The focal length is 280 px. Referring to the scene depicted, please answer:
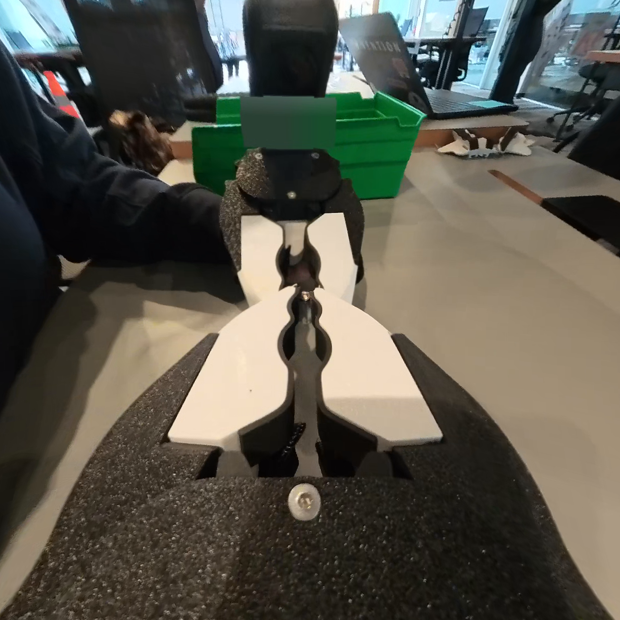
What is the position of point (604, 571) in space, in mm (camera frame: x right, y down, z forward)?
(136, 121, 129)

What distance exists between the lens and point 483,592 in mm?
39

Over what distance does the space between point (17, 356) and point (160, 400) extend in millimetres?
229

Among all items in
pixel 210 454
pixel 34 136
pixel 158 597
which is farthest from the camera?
pixel 34 136

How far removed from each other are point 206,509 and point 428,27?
228.34 inches

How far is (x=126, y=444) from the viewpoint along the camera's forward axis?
0.197ft

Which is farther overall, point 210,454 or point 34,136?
point 34,136

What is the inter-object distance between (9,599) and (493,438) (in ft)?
0.70

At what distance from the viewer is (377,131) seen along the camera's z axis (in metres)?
0.34

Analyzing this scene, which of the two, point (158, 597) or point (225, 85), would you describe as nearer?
point (158, 597)

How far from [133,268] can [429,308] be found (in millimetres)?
309

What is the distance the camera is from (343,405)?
7.0cm

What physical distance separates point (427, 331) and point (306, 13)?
0.689 ft

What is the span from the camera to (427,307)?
253mm

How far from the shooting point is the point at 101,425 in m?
0.18

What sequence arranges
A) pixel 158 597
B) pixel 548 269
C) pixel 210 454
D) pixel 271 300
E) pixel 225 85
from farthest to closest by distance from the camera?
1. pixel 225 85
2. pixel 548 269
3. pixel 271 300
4. pixel 210 454
5. pixel 158 597

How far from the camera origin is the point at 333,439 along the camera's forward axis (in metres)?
0.07

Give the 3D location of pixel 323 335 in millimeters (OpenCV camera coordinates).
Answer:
(5, 9, 96)

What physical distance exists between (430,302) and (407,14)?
6.25 metres

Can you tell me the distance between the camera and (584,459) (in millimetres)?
163

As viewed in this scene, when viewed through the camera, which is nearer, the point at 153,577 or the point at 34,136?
the point at 153,577

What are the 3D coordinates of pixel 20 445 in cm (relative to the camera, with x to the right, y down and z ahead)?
(-18.2, 8.5, 16.9)

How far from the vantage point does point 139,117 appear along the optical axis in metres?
0.94
